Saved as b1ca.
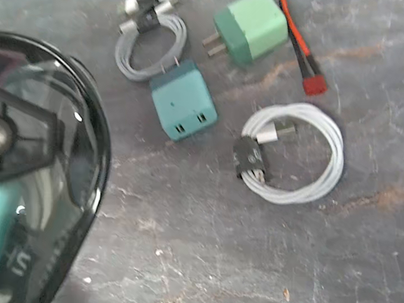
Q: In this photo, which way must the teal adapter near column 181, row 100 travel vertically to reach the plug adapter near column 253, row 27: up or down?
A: Up
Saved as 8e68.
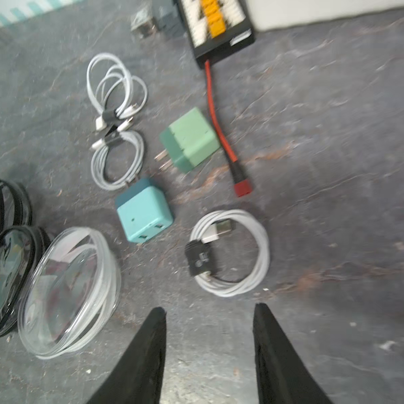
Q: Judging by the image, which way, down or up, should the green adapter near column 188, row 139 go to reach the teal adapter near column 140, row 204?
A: Down
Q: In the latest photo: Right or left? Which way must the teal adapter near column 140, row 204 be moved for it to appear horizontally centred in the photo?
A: Right
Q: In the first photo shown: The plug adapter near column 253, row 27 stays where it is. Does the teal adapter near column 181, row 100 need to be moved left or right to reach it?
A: Right
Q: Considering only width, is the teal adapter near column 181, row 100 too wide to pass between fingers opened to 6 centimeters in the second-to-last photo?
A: No
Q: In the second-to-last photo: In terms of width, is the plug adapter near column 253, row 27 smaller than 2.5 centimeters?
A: No
